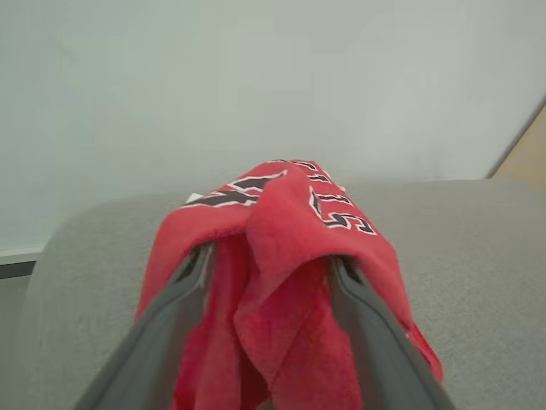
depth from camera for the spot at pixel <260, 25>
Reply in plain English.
It's roughly 0.450 meters from the lens.
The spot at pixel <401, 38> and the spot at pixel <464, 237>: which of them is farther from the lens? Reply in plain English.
I'd go with the spot at pixel <401, 38>.
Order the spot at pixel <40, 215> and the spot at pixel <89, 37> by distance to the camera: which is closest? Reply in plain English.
Closer: the spot at pixel <89, 37>
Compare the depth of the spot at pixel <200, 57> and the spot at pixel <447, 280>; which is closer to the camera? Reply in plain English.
The spot at pixel <447, 280>.
